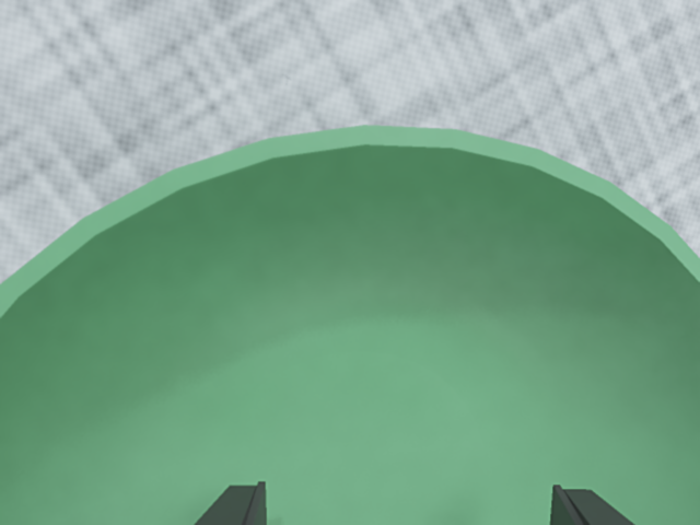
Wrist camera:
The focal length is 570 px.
- Report the depth value at the spot at pixel column 492, row 457. (Unit: cm) No need to be exact. Number only.
= 15
- Quick one: depth of the spot at pixel column 364, row 80, in cm? No need to be exact. Number only.
= 13
- How far away does the spot at pixel column 584, row 261 sit from the point where this was shot, in cm? No need to be exact. Number only.
= 12
- need distance the spot at pixel column 638, row 37 to the spot at pixel column 540, row 125
(Unit: cm) No need to be exact. Number only.
= 3
- The spot at pixel column 638, row 37 is how far from the camera, in cm? No need to be exact. Number only.
= 14
